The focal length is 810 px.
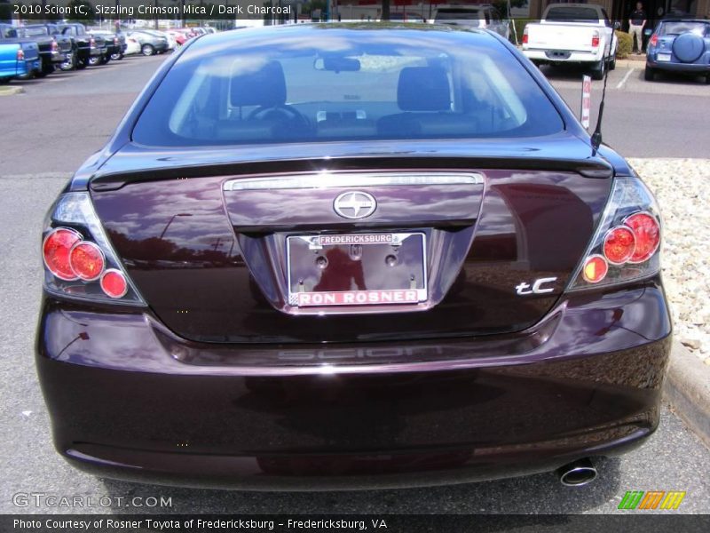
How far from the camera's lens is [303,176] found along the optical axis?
91.4 inches

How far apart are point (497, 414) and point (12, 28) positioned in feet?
76.8

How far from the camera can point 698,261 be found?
524 cm

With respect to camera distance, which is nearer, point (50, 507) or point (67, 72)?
point (50, 507)

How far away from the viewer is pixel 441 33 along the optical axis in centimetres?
375

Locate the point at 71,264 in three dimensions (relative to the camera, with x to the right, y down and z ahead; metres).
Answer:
(-0.84, -0.01, 2.42)

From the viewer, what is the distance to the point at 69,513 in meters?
2.87

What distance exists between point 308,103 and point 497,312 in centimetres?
134

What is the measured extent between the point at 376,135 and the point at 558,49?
17643 millimetres

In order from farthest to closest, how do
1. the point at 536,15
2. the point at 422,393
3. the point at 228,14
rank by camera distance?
the point at 228,14 > the point at 536,15 > the point at 422,393

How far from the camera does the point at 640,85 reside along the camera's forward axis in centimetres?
1906

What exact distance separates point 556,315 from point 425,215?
0.49 metres

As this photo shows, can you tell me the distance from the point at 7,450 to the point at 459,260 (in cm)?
209

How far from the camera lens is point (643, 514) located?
2.86 metres

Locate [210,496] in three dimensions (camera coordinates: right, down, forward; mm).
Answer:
(-527, 838, 2967)

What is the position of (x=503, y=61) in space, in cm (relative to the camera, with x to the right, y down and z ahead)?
(62, -85, 339)

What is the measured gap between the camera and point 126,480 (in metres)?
2.43

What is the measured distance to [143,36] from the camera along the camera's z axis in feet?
140

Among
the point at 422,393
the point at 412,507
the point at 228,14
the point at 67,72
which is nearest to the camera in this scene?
the point at 422,393

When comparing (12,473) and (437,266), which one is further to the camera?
(12,473)

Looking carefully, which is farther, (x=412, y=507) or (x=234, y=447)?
(x=412, y=507)

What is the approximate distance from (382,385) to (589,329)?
2.07 feet

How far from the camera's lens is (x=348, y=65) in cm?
341
